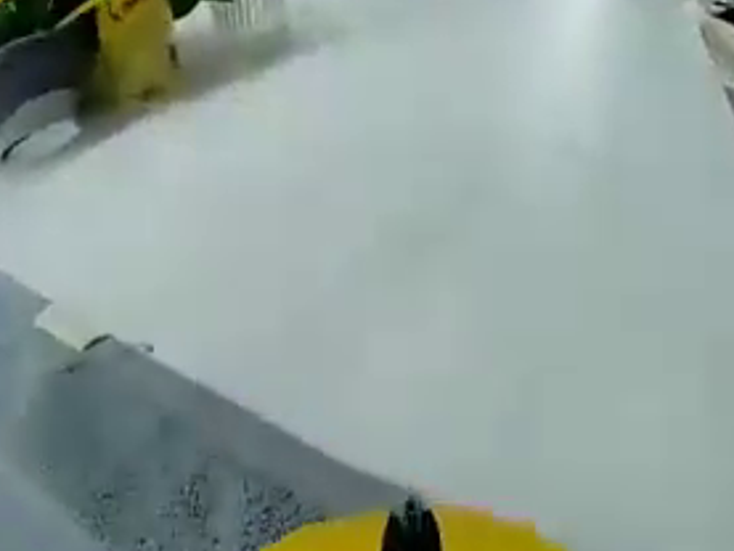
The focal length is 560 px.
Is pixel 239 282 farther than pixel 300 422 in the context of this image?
Yes

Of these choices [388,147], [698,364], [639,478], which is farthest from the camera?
[388,147]

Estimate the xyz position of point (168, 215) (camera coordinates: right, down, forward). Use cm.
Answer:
(-9.8, -2.8, 26.2)

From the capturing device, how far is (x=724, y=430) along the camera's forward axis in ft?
0.442

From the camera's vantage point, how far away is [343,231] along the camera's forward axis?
0.775ft

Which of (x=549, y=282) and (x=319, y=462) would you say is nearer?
(x=319, y=462)

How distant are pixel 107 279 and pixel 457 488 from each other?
0.168 metres

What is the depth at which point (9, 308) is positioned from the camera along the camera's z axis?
8.31 inches

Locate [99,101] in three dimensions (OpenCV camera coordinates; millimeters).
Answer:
(-226, -140, 413)

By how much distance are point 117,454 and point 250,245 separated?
0.362 feet

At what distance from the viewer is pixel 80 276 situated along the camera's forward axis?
22.6cm

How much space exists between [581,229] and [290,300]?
124 mm

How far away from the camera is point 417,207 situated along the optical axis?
0.248 meters

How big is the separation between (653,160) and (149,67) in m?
0.378

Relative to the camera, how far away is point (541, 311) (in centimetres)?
18.6

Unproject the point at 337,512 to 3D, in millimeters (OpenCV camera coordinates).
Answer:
(-8, 59, 132)

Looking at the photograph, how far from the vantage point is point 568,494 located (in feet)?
0.421

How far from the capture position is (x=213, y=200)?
271 millimetres

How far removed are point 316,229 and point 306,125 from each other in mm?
126

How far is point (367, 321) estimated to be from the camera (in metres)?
0.189

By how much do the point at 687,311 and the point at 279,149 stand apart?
0.230 m

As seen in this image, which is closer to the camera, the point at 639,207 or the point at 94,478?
the point at 94,478

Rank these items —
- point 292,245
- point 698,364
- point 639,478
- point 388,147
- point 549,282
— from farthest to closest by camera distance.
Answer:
point 388,147 > point 292,245 > point 549,282 > point 698,364 > point 639,478
